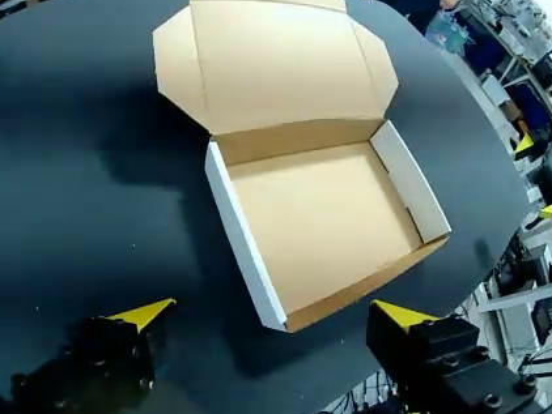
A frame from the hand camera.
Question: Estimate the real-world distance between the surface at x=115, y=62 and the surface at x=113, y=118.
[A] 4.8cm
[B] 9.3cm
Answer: B

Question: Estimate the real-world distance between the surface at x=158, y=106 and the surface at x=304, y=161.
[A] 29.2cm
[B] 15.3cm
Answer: B

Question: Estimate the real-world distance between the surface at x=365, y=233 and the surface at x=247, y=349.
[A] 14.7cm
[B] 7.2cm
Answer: A

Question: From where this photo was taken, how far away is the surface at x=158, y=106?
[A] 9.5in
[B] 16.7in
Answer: A

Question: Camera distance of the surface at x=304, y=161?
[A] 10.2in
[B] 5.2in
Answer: A

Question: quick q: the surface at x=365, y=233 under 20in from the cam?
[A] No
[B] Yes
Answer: B

